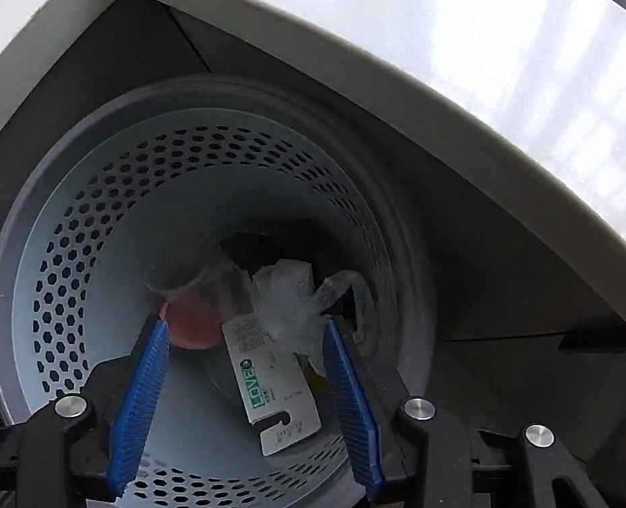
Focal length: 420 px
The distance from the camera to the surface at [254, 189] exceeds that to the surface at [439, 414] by 0.240 m.
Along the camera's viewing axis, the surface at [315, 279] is 0.342 m out.
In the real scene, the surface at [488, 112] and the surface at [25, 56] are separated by 0.237 m, point to point.
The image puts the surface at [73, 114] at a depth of 0.238 m.
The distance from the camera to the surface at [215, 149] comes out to 0.272 m.
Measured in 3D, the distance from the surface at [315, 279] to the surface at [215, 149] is 0.134 m.
